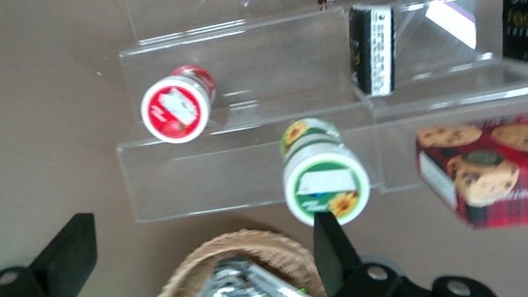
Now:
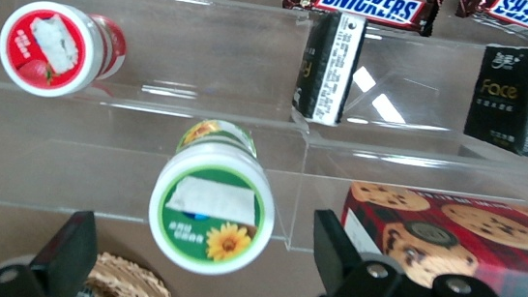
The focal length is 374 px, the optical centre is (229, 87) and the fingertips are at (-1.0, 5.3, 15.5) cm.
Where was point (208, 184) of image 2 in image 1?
[319, 173]
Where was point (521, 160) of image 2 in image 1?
out of view
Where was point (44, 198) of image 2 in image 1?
[200, 206]
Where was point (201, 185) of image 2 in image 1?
[315, 175]
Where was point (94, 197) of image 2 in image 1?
[234, 196]
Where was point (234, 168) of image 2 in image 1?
[331, 159]
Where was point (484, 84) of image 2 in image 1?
[509, 17]
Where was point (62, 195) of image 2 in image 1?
[212, 201]
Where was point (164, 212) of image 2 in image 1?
[297, 198]
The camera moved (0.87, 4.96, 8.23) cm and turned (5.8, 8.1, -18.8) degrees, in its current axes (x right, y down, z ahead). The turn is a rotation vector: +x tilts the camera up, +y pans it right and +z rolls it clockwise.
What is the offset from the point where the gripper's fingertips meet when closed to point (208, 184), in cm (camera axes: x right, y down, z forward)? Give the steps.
Match in image 1: (319, 173)
Lens distortion: small
Corrected for the turn = (319, 173) rotated by (-5.8, -8.1, 18.8) degrees = (229, 228)
Shift in y = 228 − 184 = 44 px
Pixels from centre = 228 − 87 = 141 px
Depth = (focal length × move down − pixels from centre × move ahead) / shift = (374 × 4.96 − 141 × 8.23) / 44 = (1855.04 − 1160.43) / 44 = 694.61 / 44 = 15.8 cm
Right of the camera = (x − centre x) × depth / focal length = (208 − 229) × 15.8 / 374 = -0.9 cm
Down from the camera = (y − centre y) × depth / focal length = (184 − 87) × 15.8 / 374 = 4.1 cm
From the fingertips = (right, down, depth) − fingertips = (-0.9, 4.1, 15.8) − (-1.0, 5.3, 15.5) = (0.1, -1.2, 0.3) cm
Between the fingers? maybe
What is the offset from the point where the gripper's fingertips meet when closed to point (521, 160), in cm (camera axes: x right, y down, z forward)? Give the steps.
Match in image 1: out of view, so can't triangulate
Depth ≈ 25.6 cm
Right of the camera ≈ 20.3 cm
Down from the camera ≈ 5.0 cm
From the fingertips = (right, down, depth) − fingertips = (20.3, 5.0, 25.6) − (-1.0, 5.3, 15.5) = (21.3, -0.3, 10.1) cm
Between the fingers? no
